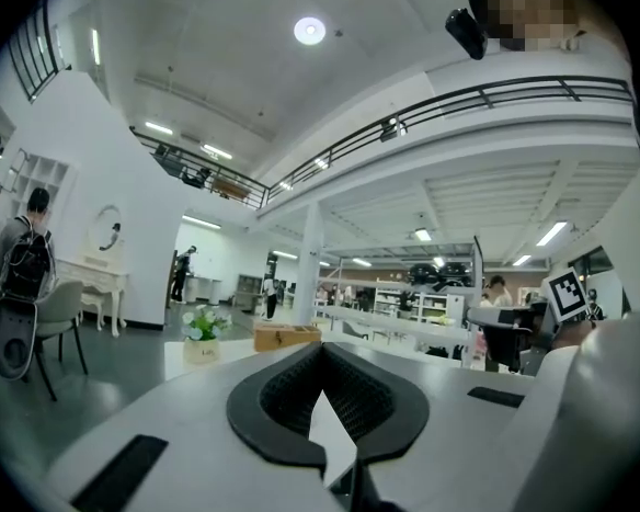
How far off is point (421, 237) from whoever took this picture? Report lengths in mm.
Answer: Approximately 2810 mm.
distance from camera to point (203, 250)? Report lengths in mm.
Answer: Approximately 3898 mm.
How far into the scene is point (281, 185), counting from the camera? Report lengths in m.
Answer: Approximately 4.184 m.
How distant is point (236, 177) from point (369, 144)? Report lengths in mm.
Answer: Approximately 3623 mm.
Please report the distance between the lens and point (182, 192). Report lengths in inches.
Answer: Approximately 81.3 in.
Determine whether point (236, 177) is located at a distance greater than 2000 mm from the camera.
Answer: Yes.
